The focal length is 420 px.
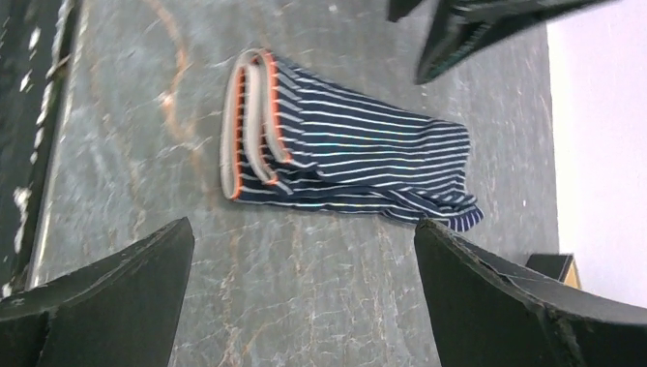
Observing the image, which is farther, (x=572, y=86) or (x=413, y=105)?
(x=572, y=86)

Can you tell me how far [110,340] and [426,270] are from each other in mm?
93

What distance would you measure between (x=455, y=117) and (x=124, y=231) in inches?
13.88

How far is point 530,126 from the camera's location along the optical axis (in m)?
0.617

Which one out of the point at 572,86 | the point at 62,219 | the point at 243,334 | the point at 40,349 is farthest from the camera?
the point at 572,86

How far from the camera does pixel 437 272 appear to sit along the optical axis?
12.5 centimetres

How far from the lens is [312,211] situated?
274 mm

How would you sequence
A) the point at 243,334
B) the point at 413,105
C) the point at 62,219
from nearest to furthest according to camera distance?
the point at 62,219, the point at 243,334, the point at 413,105

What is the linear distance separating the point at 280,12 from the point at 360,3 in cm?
9.3

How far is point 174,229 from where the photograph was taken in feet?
0.422

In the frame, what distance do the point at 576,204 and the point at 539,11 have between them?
0.544 meters

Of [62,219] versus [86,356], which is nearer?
[86,356]

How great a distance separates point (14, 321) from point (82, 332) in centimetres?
1.9

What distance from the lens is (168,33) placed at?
0.212 m

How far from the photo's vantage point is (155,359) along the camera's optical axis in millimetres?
111

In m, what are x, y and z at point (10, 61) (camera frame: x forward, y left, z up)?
(0.160, 0.125, 0.049)

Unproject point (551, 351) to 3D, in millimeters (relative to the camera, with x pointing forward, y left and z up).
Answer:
(68, -36, -27)

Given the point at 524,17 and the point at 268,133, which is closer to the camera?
the point at 268,133

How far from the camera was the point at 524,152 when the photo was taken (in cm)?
58.8

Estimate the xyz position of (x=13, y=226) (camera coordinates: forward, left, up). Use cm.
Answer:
(15.6, 12.0, -1.7)

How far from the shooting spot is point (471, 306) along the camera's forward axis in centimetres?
10.0

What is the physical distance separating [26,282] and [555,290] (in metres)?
0.179

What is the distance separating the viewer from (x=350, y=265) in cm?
29.9
